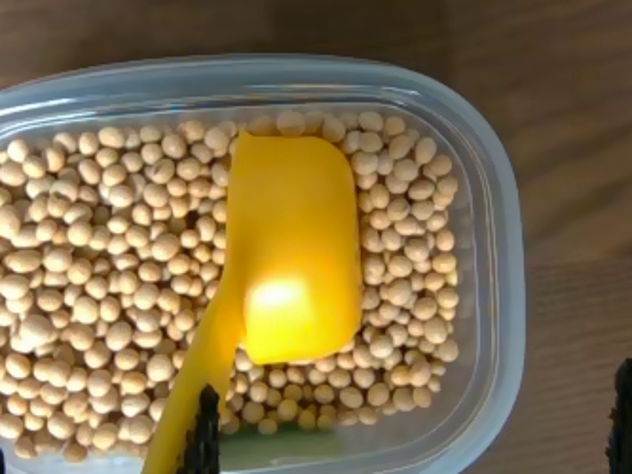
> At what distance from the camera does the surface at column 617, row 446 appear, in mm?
92 mm.
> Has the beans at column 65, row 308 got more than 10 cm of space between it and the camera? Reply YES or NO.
YES.
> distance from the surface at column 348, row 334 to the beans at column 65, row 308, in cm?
7.5 cm.
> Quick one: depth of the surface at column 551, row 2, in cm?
22.4 cm.
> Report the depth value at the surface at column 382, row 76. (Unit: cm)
15.2 cm.
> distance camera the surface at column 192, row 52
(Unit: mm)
213 mm.
